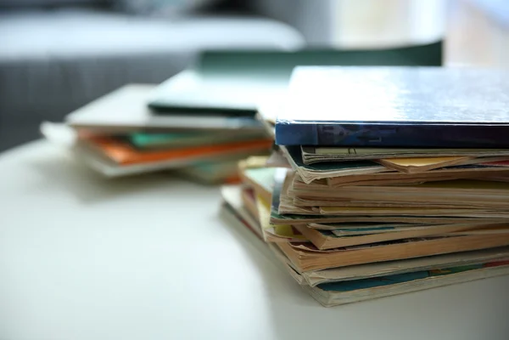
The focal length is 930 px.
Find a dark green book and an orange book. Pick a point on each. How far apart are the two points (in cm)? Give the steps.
Dark green book: at (265, 75), depth ~ 103.7 cm
Orange book: at (178, 154), depth ~ 96.3 cm
Offset across the image ~ 12.8 cm
Depth offset = 103.7 - 96.3 = 7.4 cm
Distance = sqrt(offset across the image**2 + depth offset**2) = sqrt(12.8**2 + 7.4**2) = 14.8 cm
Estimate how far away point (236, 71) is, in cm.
105.9
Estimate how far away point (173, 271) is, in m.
0.772
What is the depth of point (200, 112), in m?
0.955
